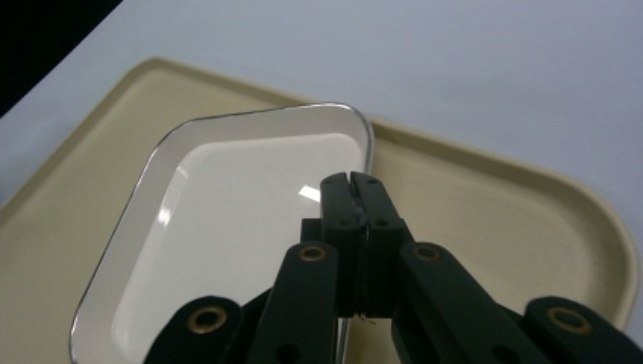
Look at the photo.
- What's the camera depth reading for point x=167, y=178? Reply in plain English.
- Point x=167, y=178 is at a depth of 220 mm.
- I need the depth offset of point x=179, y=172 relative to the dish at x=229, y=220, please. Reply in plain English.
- Subtracting the depth of the dish at x=229, y=220 from that of point x=179, y=172 gives 34 mm.
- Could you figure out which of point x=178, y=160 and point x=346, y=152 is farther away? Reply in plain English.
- Of point x=178, y=160 and point x=346, y=152, the one farther from the camera is point x=178, y=160.
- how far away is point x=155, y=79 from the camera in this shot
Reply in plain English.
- From where the picture was taken, point x=155, y=79 is about 303 mm away.
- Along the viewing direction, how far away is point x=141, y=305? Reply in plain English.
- Point x=141, y=305 is at a depth of 185 mm.
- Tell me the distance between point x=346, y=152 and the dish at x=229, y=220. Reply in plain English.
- distance from point x=346, y=152 to the dish at x=229, y=220 is roughly 77 mm
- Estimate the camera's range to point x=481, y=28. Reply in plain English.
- By my estimate, point x=481, y=28 is 187 mm from the camera.
